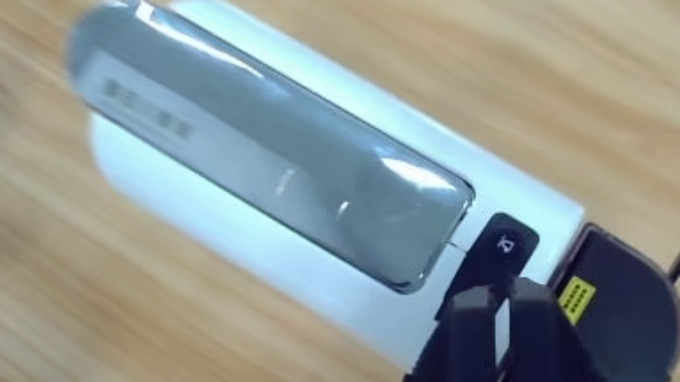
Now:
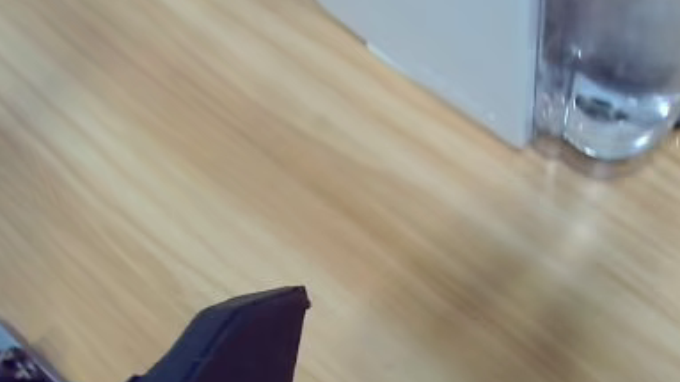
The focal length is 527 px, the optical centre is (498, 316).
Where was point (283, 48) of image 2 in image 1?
[271, 316]
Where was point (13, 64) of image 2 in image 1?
[36, 346]
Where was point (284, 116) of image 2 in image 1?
[283, 377]
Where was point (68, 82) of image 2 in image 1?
[91, 361]
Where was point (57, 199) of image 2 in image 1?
out of view
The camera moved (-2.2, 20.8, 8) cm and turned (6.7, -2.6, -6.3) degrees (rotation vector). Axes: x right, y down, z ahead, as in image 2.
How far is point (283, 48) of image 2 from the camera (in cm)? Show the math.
Match in image 1: (271, 316)
Lens distortion: small
With the camera's turn undone = (271, 316) rotated by (-6.7, 2.6, 6.3) degrees = (296, 354)
Parallax in y = 354 - 48 = 306 px
Pixels from centre = 354 - 316 = 38 px
Depth = (focal length × move down - pixels from centre × move ahead) / parallax = (527 × 20.8 - 38 × 8) / 306 = (10961.6 - 304) / 306 = 10657.6 / 306 = 34.8 cm
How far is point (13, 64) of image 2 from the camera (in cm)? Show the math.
Match in image 1: (36, 346)
Lens distortion: too large to triangulate
Estimated depth ≈ 35.2 cm
